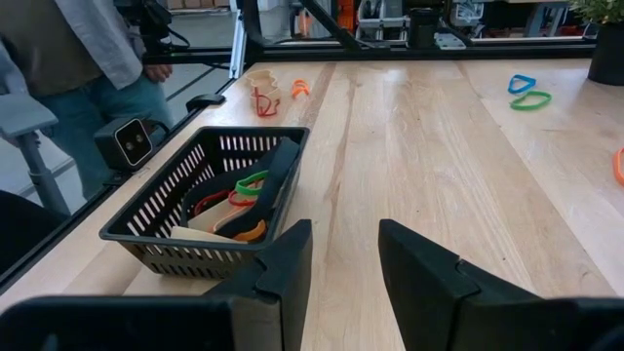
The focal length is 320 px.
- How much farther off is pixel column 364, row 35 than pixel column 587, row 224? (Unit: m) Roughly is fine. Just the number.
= 1.80
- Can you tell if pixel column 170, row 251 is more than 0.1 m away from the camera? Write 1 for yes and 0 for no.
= 1
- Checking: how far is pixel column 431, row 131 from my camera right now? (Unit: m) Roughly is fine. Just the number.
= 0.39
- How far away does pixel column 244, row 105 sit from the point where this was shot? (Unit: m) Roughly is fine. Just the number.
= 0.50
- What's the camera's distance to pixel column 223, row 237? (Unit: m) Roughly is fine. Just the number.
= 0.23
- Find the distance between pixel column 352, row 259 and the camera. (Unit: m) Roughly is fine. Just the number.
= 0.24
